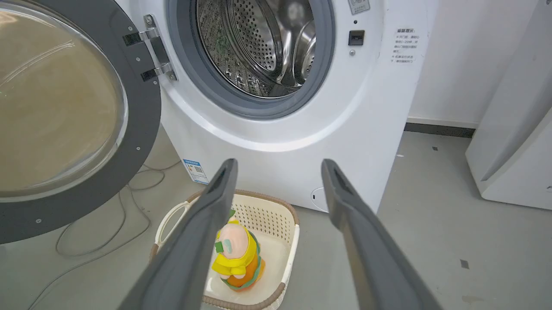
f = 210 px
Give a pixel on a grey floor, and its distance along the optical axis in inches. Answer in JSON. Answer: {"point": [431, 241], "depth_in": 21}
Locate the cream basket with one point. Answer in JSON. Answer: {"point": [269, 213]}
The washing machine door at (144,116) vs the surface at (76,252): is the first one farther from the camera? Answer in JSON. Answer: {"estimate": false}
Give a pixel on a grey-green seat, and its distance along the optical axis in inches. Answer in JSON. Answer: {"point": null, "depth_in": null}
